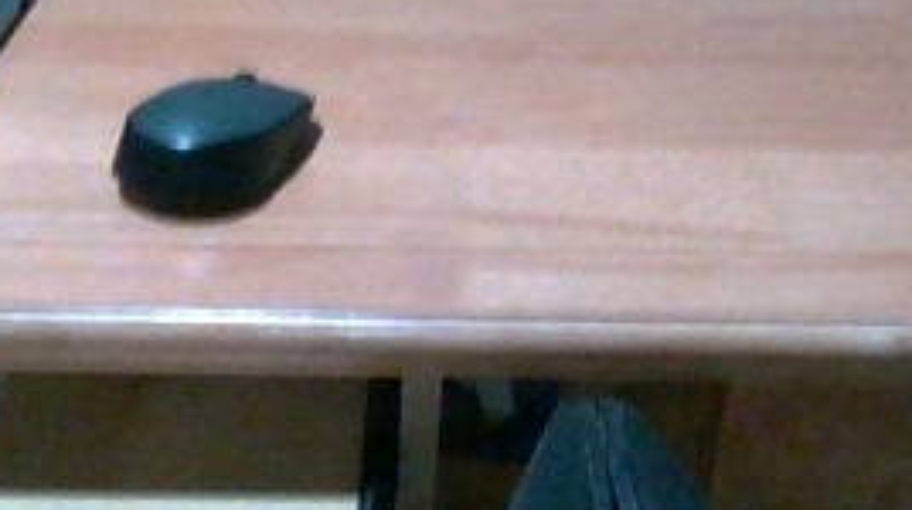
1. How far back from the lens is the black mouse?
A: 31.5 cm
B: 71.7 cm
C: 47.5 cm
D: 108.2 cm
C
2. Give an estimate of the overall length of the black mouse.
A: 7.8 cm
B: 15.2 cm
A
